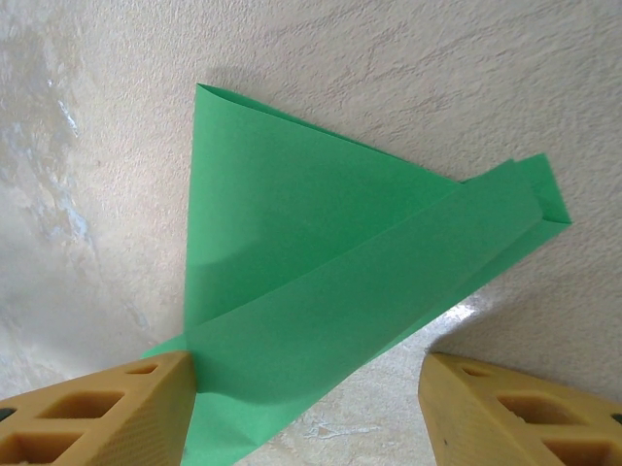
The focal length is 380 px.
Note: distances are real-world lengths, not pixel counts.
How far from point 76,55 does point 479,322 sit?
132mm

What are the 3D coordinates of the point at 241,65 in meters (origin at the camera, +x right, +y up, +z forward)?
(-0.015, 0.037, 0.086)

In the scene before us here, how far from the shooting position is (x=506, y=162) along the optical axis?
6.6cm

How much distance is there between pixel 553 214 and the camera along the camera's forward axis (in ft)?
0.214

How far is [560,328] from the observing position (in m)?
0.072

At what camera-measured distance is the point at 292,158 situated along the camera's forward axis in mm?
84

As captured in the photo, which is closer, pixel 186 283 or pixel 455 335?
pixel 455 335

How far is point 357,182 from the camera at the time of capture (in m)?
0.079

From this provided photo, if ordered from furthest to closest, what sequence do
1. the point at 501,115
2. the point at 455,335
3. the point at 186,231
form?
the point at 186,231 → the point at 455,335 → the point at 501,115

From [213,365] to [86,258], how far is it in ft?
0.323

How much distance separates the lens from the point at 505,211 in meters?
0.066

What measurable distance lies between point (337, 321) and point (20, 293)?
0.215 m

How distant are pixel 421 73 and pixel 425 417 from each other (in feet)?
0.265

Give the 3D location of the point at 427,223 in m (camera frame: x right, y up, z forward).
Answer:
(0.022, 0.001, 0.071)

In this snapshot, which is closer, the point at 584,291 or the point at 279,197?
the point at 584,291

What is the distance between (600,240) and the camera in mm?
64

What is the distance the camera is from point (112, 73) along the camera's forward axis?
0.108 m

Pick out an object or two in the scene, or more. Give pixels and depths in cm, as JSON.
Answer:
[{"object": "paper", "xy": [292, 251], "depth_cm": 9.3}]
